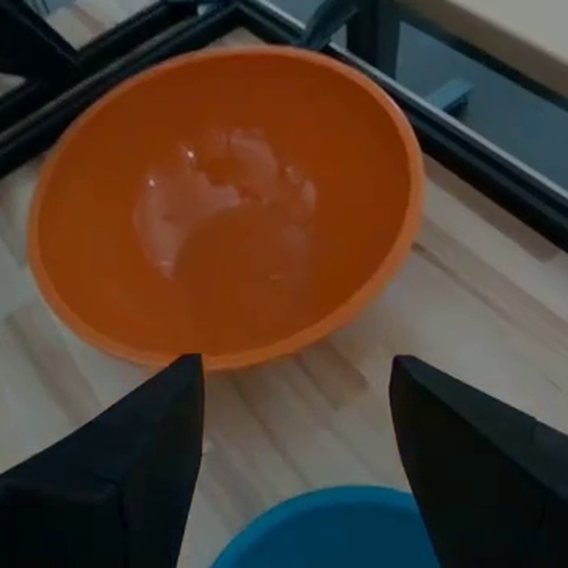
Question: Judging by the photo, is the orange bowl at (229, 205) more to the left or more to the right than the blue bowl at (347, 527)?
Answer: left

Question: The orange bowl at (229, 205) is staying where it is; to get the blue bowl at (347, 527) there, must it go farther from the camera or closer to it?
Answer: farther

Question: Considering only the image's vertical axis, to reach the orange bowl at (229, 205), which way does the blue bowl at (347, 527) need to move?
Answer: up

